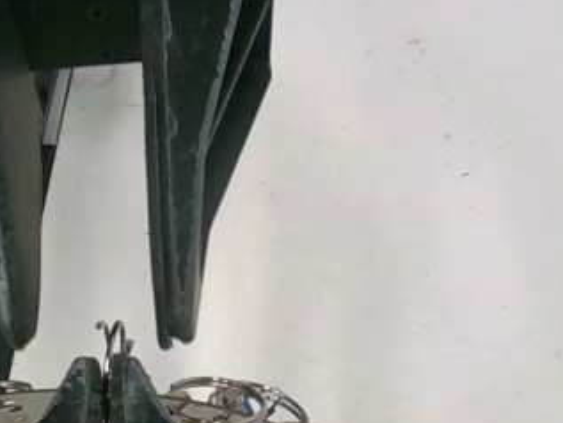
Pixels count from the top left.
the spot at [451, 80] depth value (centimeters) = 60.3
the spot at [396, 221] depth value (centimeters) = 51.1
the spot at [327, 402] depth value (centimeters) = 42.2
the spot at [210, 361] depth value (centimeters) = 42.5
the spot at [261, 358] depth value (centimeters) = 43.2
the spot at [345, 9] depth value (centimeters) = 64.1
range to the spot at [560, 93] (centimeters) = 60.8
